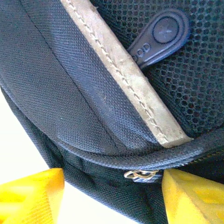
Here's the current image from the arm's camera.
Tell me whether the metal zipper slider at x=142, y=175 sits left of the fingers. No.
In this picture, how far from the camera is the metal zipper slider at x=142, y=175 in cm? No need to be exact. 9 cm.
